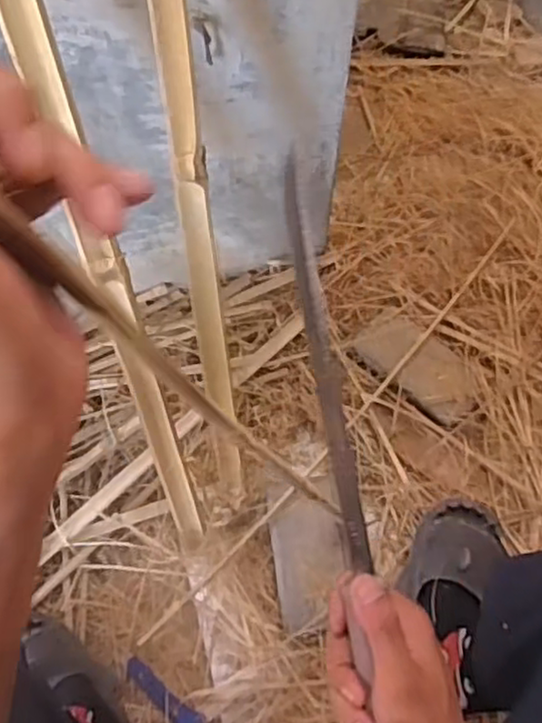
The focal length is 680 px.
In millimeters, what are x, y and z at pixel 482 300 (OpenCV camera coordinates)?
(348, -101, 1117)

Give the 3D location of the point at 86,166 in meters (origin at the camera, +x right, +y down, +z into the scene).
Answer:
(-0.056, -0.060, 0.206)

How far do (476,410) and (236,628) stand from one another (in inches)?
18.42

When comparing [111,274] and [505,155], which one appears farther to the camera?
[505,155]

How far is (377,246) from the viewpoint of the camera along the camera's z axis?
1.180 m

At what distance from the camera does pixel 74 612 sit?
0.955m

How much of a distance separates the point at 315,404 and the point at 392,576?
0.276 metres

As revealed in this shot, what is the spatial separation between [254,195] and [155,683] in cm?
69.7

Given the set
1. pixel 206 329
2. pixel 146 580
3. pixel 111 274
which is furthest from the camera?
pixel 146 580

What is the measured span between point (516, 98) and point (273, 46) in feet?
2.535

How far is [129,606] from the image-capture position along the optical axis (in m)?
0.958

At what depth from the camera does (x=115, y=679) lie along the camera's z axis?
925mm

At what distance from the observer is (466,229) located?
1176mm

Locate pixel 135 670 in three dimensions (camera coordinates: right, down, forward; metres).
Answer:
(-0.184, 0.417, 0.931)

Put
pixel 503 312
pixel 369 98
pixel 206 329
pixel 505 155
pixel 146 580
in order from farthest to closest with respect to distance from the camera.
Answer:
1. pixel 369 98
2. pixel 505 155
3. pixel 503 312
4. pixel 146 580
5. pixel 206 329

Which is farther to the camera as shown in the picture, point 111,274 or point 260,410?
point 260,410

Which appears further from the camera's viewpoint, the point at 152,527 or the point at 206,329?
the point at 152,527

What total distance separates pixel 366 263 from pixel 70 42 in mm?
621

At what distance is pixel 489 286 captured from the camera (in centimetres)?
113.0

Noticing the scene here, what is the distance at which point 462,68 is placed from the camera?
144.3cm

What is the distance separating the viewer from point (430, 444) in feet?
3.352

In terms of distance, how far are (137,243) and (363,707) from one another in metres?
0.750

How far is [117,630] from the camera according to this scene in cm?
94.9
